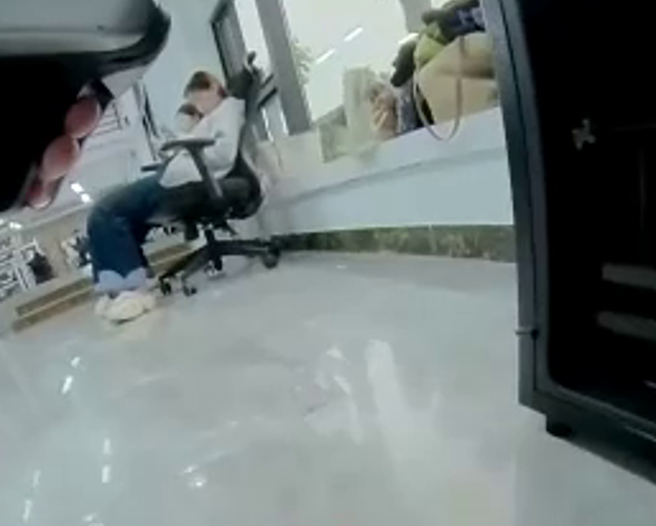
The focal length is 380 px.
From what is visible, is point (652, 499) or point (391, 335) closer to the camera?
point (652, 499)

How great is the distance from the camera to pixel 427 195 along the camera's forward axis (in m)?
1.26

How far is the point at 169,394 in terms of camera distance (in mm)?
659

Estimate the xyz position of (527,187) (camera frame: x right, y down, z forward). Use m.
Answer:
(0.156, -0.066, 0.300)

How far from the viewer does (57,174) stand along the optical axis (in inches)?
6.05

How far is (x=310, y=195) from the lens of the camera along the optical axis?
198.8 centimetres

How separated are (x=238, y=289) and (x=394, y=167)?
0.76 metres

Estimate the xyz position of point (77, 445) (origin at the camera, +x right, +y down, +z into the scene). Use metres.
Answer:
(-0.432, 0.285, 0.538)

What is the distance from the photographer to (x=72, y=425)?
631 millimetres

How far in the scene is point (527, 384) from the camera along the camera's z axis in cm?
33.3

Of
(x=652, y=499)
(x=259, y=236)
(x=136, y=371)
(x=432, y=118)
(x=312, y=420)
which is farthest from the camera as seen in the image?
(x=259, y=236)

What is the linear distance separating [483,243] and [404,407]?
785 millimetres

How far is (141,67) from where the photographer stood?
14.8cm

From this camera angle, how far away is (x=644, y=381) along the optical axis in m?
0.27

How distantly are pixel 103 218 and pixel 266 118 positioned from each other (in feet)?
3.95

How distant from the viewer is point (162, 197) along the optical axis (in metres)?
1.74

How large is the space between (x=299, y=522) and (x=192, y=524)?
0.12 meters

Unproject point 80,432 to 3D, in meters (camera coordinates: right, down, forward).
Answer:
(-0.459, 0.284, 0.588)

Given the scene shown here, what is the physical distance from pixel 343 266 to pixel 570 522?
1277mm

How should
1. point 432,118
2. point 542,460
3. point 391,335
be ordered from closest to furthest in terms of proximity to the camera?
point 542,460
point 391,335
point 432,118

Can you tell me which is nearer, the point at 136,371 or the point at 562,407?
the point at 562,407

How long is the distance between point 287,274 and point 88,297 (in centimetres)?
257.9
